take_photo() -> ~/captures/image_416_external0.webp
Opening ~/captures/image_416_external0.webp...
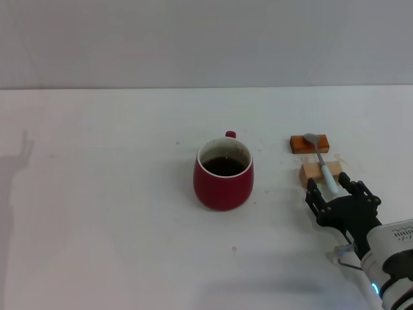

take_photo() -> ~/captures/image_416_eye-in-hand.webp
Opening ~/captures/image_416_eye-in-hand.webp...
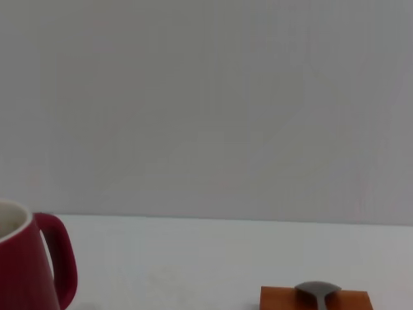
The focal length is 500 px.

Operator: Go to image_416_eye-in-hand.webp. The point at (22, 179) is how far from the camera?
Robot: The camera is 0.476 metres from the point at (22, 179).
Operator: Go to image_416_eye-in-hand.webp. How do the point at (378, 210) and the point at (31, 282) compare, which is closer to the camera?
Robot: The point at (31, 282) sits closer.
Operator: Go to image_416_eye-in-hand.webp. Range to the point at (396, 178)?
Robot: Depth: 0.423 metres.
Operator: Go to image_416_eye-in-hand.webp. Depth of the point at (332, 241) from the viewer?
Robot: It's roughly 0.408 metres from the lens.
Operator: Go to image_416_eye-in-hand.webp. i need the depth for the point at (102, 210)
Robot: That's 0.473 metres.
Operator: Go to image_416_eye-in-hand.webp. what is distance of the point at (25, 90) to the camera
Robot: Roughly 0.445 metres from the viewpoint.
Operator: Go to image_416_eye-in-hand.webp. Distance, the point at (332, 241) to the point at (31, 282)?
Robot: The distance is about 0.264 metres.
